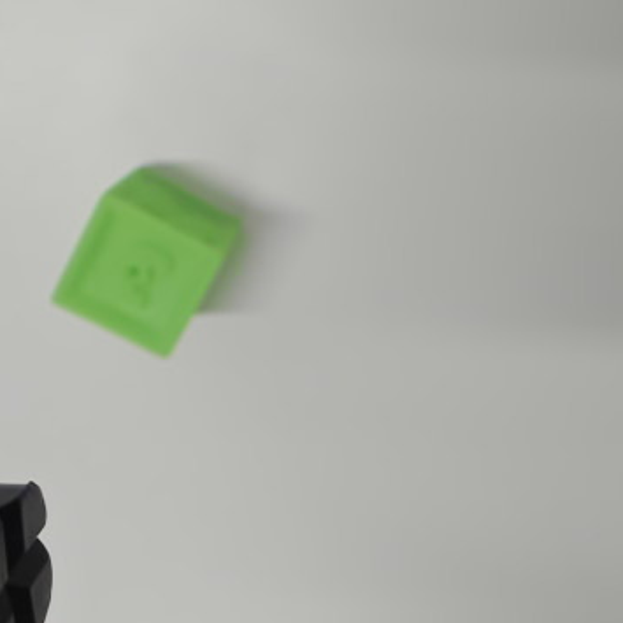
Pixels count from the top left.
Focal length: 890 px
From the image, the width of the green cube is estimated at 0.06 meters.
Measured from the camera, the white tabletop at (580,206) is 0.42 meters away.
The white tabletop lies at a distance from the green cube at (148,262) of about 0.20 meters.
